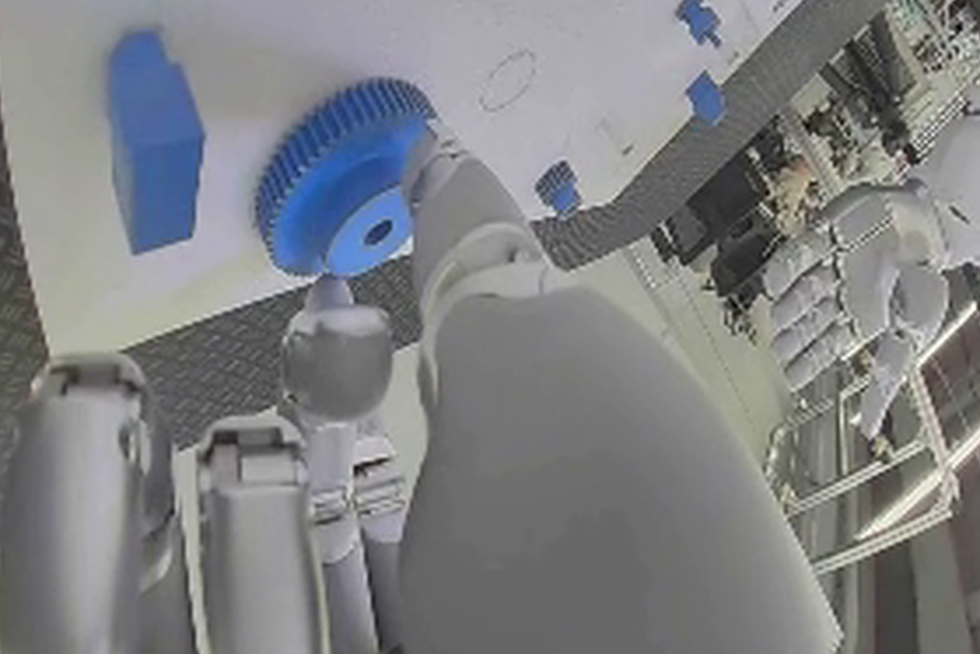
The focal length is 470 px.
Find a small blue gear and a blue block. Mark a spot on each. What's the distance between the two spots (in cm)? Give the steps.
Small blue gear: at (334, 201), depth ≈ 11.8 cm
Blue block: at (159, 134), depth ≈ 6.0 cm
Difference across the image ≈ 1.5 cm
Depth difference = 11.8 - 6.0 = 5.8 cm
Distance = sqrt(difference across the image^2 + depth difference^2) = sqrt(1.5^2 + 5.8^2) = 6.0 cm
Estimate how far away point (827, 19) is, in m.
0.32
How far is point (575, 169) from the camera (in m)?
0.27
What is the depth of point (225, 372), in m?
0.21
